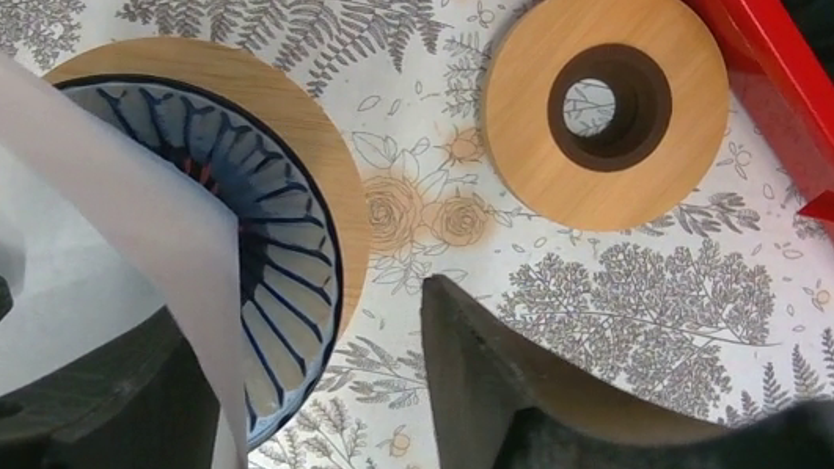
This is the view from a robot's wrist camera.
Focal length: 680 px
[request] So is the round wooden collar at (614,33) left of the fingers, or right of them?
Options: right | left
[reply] right
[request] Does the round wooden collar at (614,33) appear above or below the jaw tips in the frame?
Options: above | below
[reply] above
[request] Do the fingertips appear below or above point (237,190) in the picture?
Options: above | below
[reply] below
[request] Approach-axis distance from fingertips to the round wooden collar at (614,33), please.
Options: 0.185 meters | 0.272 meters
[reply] 0.185 meters
